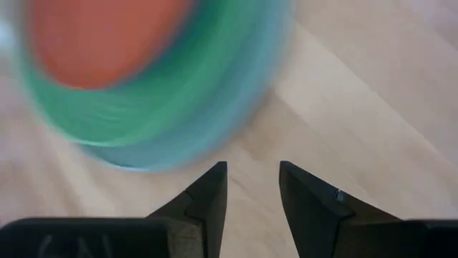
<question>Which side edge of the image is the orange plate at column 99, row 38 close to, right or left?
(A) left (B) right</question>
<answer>A</answer>
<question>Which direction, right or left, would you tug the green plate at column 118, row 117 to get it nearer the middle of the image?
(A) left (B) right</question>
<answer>B</answer>
